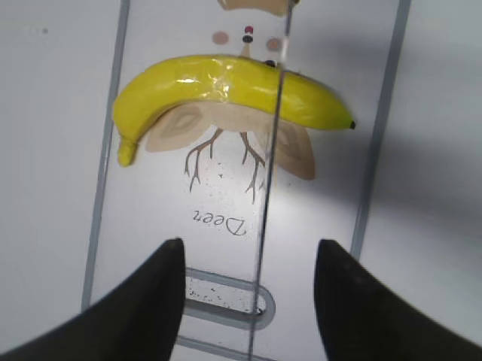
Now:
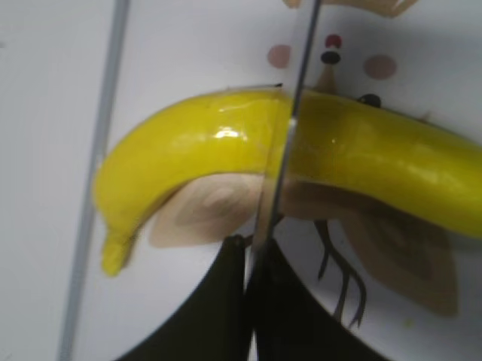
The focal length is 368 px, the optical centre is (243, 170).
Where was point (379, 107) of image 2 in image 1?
[273, 66]
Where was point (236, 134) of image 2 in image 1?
[194, 77]
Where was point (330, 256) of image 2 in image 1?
[248, 152]
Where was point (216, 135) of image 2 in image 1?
[183, 78]
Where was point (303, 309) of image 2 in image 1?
on the gripper
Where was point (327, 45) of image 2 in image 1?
[246, 32]
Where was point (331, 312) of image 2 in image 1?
[249, 182]
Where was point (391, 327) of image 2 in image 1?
[281, 190]
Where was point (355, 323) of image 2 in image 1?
[262, 187]
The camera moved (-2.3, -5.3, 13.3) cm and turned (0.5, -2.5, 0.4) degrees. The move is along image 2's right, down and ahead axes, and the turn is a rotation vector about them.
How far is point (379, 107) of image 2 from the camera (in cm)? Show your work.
Match in image 1: (273, 66)
Lens distortion: small
With the camera's turn undone = (273, 66) rotated by (-0.5, 2.5, -0.4) degrees = (288, 69)
Disparity in x = 288 - 379 = -91 px
Pixels from centre = 288 - 243 = 45 px
Depth = (focal length * move right - pixels from centre * move ahead) / disparity = (368 * (-2.3) - 45 * 13.3) / (-91) = (-846.4 - 598.5) / (-91) = -1444.9 / (-91) = 15.9 cm
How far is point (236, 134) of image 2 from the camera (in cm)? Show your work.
Match in image 1: (194, 77)
Lens distortion: small
With the camera's turn undone = (194, 77) rotated by (-0.5, 2.5, -0.4) degrees = (210, 81)
Disparity in y = 81 - 134 = -53 px
Pixels from centre = 81 - 170 = -89 px
Depth = (focal length * move down - pixels from centre * move ahead) / disparity = (368 * (-5.3) - (-89) * 13.3) / (-53) = (-1950.4 - (-1183.7)) / (-53) = -766.7 / (-53) = 14.5 cm
